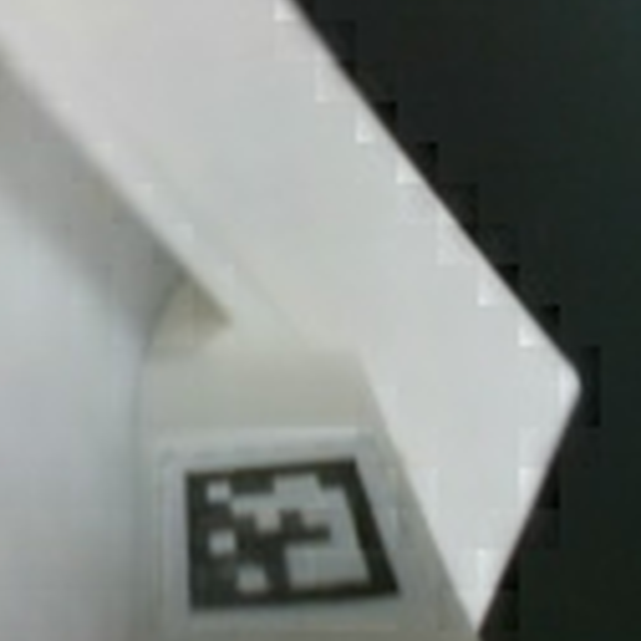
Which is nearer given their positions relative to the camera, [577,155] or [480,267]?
[480,267]

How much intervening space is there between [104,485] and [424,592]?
0.081 meters

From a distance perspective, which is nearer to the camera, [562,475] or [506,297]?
[506,297]

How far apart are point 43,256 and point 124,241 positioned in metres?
0.014

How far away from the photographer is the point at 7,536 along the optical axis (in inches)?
5.49

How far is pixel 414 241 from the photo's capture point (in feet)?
0.393

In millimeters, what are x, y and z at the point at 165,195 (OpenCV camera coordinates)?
(-22, -10, 111)

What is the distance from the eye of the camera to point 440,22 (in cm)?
14.6

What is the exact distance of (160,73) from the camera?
108 millimetres

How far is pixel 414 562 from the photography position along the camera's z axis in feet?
0.267

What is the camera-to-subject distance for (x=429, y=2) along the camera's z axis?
0.146 meters

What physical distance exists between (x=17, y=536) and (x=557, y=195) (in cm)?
10.6

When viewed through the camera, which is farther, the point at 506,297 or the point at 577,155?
the point at 577,155

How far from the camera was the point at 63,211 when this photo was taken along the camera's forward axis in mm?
134

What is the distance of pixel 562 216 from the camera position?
0.158 meters

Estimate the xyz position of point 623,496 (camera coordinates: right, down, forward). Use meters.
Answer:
(0.061, 0.020, 0.171)

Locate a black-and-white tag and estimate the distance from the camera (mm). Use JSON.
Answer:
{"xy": [302, 531], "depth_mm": 84}
